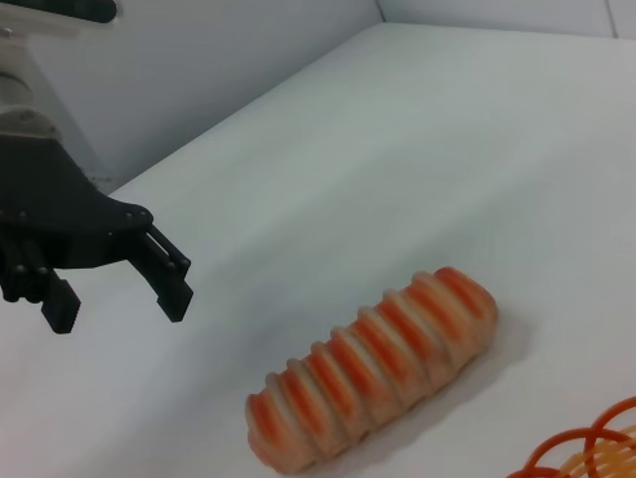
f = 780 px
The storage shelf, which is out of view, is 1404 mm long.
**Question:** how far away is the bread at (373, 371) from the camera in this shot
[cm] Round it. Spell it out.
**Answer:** Forty-two centimetres.

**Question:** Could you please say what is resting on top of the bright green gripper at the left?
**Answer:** The gripper at the left is actually black rather than bright green, and nothing is resting on it.

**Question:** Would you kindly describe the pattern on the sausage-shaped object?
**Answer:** It has alternating reddish-orange bands and paler raised ridges running across it.

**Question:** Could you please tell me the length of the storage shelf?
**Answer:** It is 1404 mm.

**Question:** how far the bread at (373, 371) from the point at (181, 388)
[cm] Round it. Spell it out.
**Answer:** Seventeen centimetres.

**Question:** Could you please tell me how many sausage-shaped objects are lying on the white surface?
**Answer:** There is one sausage-shaped object on the white surface.

